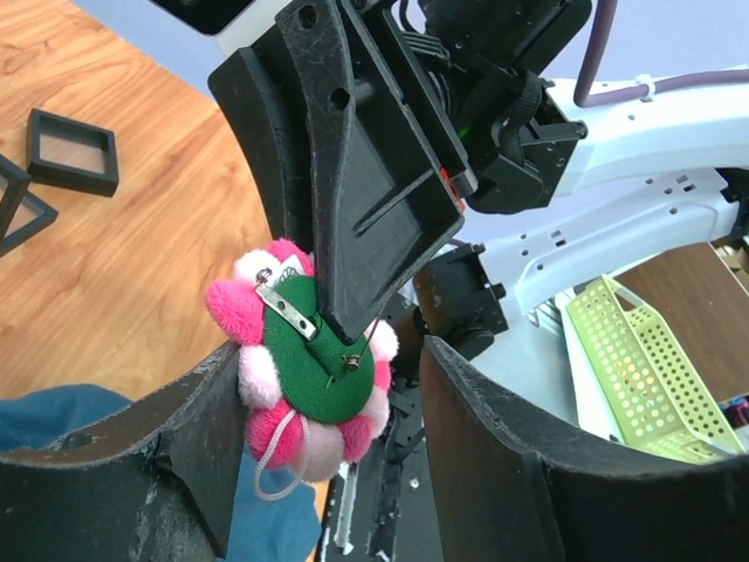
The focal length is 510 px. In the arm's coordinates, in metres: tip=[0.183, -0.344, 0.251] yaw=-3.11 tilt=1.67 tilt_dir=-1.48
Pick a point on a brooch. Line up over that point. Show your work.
Brooch: pixel (311, 353)
Spot straight below the gripper: (338, 345)
Error right in the picture ≈ -0.010 m
Error up in the picture ≈ -0.010 m
Picture right, in the arm's axes = (cos(yaw), sin(yaw)) = (cos(-3.11), sin(-3.11)) = (-1.000, -0.032)
Picture up, in the arm's axes = (-sin(yaw), cos(yaw)) = (0.032, -1.000)
Move = error right · picture right + error up · picture up = -0.010 · (-1.000, -0.032) + (-0.010) · (0.032, -1.000) = (0.010, 0.010) m
Goal = tip + move = (0.183, -0.344) + (0.010, 0.010) = (0.193, -0.334) m
Distance to move = √(0.010² + 0.010²) = 0.014 m
Lined up before moving (within 0.02 m)? 0.014 < 0.02, so yes
